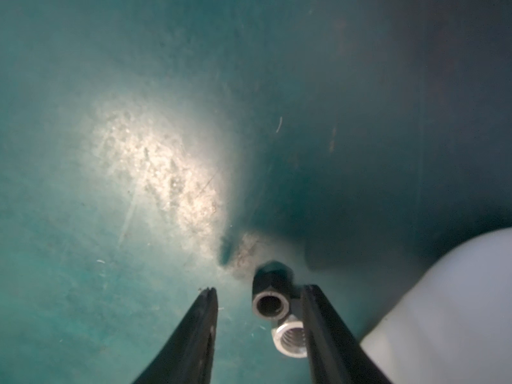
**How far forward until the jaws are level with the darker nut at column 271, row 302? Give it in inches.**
About 0.3 in, forward only.

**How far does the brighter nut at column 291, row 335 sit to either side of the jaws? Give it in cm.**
Close to 1.9 cm to the right.

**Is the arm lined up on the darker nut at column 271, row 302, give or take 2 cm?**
Yes.

